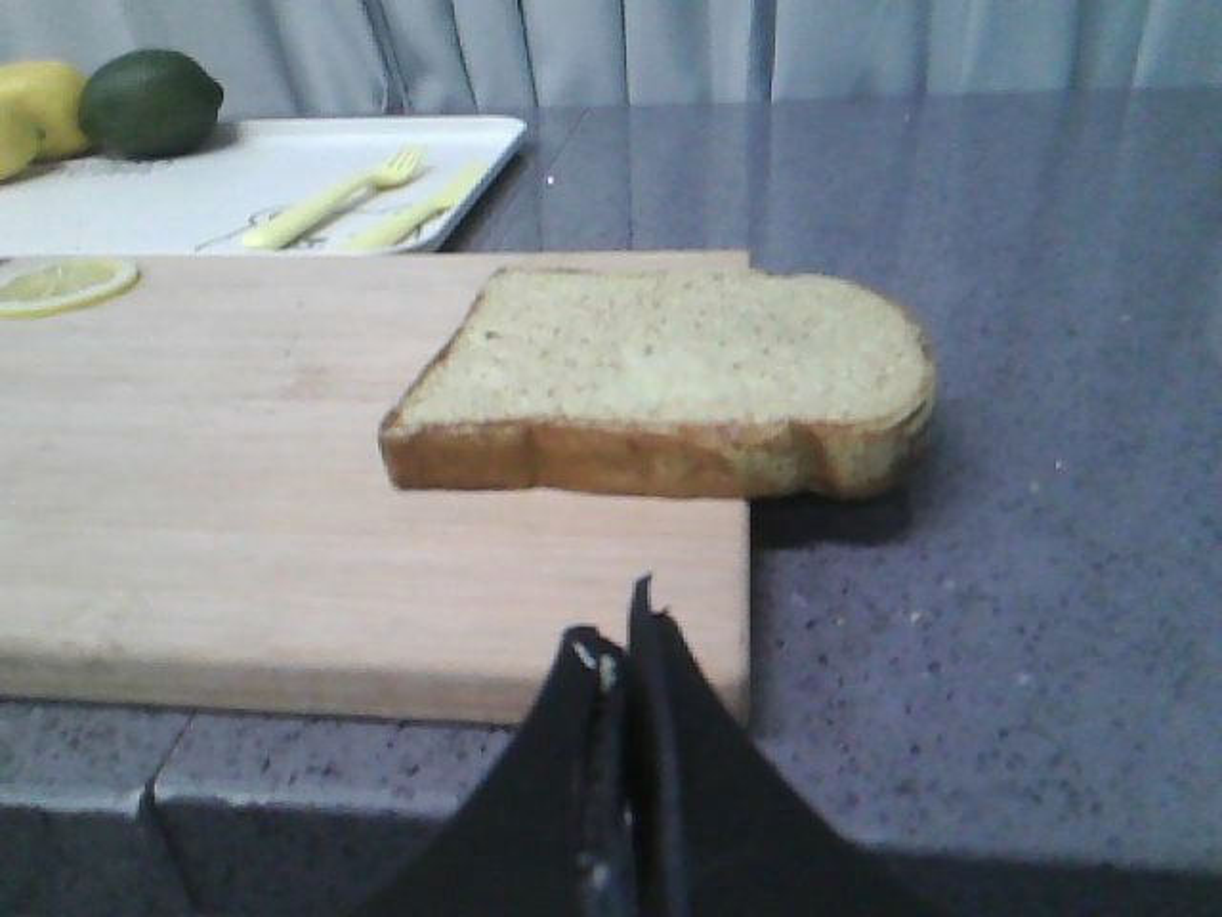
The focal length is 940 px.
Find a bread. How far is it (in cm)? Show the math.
Pixel: (680, 383)
Opposite edges: (415, 380), (935, 385)
Size in the image = √((935 − 415)² + (385 − 380)²) = 520 px
Actual size ≈ 14.0 cm
Distance from the camera = focal length × actual size / size in the image = 940 × 14.0 / 520 = 25.3 cm
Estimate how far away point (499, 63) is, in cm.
72.3
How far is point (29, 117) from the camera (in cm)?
60.9
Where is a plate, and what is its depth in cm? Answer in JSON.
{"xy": [188, 205], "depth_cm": 53.6}
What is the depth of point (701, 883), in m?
0.06
